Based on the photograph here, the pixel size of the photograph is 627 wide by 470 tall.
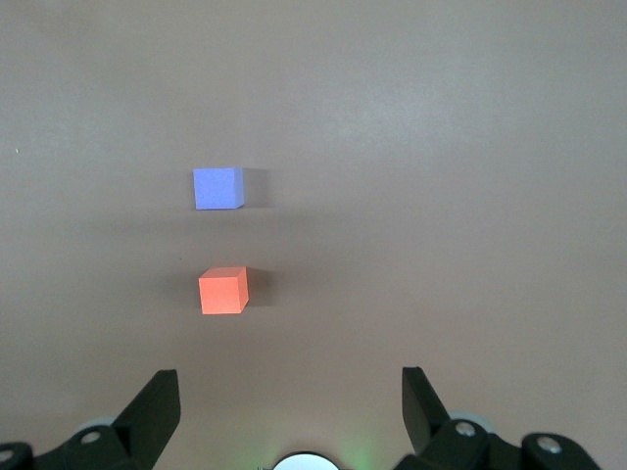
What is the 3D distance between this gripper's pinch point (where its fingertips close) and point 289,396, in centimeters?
58.4

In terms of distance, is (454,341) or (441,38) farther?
(454,341)

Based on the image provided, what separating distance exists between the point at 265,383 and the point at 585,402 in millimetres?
578

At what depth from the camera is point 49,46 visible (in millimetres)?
585

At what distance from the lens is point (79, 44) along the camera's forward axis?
1.913ft

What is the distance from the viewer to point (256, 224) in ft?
2.07

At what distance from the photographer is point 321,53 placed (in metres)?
0.57

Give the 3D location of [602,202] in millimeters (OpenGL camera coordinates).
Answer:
(458, 55, -599)

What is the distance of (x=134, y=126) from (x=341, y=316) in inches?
18.28

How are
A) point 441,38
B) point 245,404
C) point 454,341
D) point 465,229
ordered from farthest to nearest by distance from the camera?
point 245,404, point 454,341, point 465,229, point 441,38

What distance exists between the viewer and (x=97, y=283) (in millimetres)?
665

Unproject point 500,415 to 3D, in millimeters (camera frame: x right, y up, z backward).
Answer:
(337, -328, -687)

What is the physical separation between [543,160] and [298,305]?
460 millimetres

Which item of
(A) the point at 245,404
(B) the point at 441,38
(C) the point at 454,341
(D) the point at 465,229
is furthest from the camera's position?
(A) the point at 245,404

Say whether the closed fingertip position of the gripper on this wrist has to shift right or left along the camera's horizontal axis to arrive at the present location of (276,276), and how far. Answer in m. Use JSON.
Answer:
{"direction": "left", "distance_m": 0.056}

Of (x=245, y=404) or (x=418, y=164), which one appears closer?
(x=418, y=164)

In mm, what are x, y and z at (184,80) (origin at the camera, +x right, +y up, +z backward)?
(-205, 243, -588)

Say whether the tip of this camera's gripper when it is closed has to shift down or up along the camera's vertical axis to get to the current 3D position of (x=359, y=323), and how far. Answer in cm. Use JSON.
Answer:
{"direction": "down", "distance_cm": 9.2}

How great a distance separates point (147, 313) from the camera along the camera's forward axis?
0.67m

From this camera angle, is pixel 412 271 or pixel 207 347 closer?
pixel 412 271

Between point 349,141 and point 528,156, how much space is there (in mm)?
282

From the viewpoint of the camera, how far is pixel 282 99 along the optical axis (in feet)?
1.93

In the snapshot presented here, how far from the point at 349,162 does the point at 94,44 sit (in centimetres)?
43.6

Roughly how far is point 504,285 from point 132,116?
670 millimetres

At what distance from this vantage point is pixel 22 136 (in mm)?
616

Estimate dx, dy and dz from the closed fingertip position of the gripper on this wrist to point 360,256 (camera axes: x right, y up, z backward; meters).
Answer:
(0.085, 0.027, -0.472)

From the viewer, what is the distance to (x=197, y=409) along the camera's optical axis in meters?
0.71
